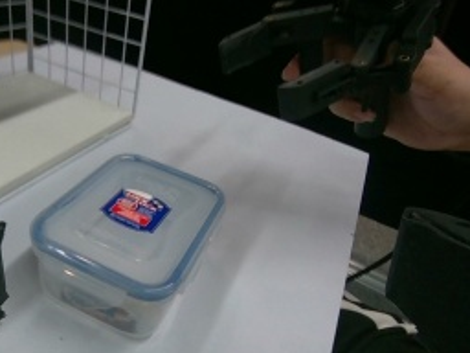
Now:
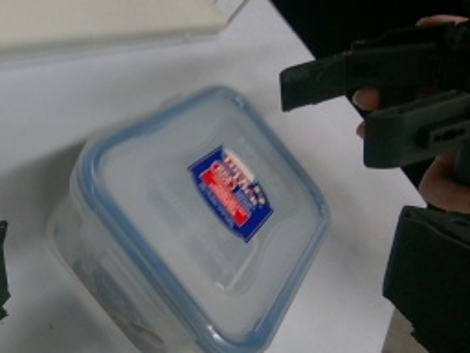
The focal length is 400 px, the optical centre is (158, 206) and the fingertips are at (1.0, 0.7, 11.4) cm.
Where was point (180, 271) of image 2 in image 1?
[108, 262]
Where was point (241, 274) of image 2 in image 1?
[153, 250]
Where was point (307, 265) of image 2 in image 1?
[211, 227]
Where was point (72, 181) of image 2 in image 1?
[31, 244]
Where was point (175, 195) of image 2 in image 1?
[94, 226]
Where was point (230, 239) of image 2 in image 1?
[139, 235]
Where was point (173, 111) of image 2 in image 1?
[84, 183]
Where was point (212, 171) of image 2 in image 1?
[118, 204]
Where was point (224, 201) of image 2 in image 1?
[130, 216]
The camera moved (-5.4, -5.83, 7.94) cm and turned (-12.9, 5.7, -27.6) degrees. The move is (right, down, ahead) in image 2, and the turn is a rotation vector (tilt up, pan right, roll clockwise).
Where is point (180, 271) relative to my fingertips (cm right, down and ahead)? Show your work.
In image 1: (108, 262)
Lens distortion: small
Without the rotation = (108, 262) rotated by (12.9, -5.7, 27.6) degrees = (69, 135)
Shift in y = 135 − 271 = -136 px
Pixels from centre = 135 − 206 = -71 px
Depth = (focal length × move down − pixels from centre × move ahead) ÷ shift = (400 × (-5.83) − (-71) × 7.94) ÷ (-136) = (-2332 − (-563.74)) ÷ (-136) = -1768.26 ÷ (-136) = 13.0 cm
Right of the camera = (x − centre x) × depth ÷ focal length = (180 − 158) × 13.0 ÷ 400 = 0.7 cm
Down from the camera = (y − centre y) × depth ÷ focal length = (271 − 206) × 13.0 ÷ 400 = 2.1 cm
From the fingertips = (right, down, depth) − fingertips = (0.7, 2.1, 13.0) − (1.0, 0.7, 11.4) = (-0.3, 1.4, 1.6) cm
Between the fingers? no
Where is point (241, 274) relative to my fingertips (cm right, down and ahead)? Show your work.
In image 1: (153, 250)
Lens distortion: small
Without the rotation = (153, 250) rotated by (12.9, -5.7, 27.6) degrees = (116, 146)
Shift in y = 146 − 274 = -128 px
Pixels from centre = 146 − 206 = -60 px
Depth = (focal length × move down − pixels from centre × move ahead) ÷ shift = (400 × (-5.83) − (-60) × 7.94) ÷ (-128) = (-2332 − (-476.4)) ÷ (-128) = -1855.6 ÷ (-128) = 14.5 cm
Right of the camera = (x − centre x) × depth ÷ focal length = (241 − 158) × 14.5 ÷ 400 = 3.0 cm
Down from the camera = (y − centre y) × depth ÷ focal length = (274 − 206) × 14.5 ÷ 400 = 2.5 cm
From the fingertips = (right, down, depth) − fingertips = (3.0, 2.5, 14.5) − (1.0, 0.7, 11.4) = (2.0, 1.8, 3.1) cm
Between the fingers? no
